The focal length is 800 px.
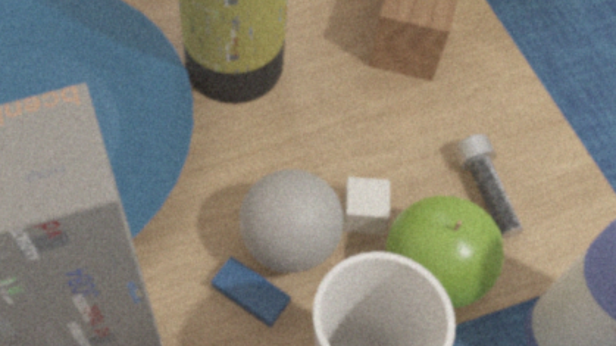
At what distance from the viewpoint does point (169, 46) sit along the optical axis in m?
0.593

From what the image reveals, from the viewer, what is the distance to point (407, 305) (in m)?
0.456

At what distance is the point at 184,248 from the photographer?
542 millimetres

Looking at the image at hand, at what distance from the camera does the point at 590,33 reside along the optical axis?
655mm

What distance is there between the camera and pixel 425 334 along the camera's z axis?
1.470 ft
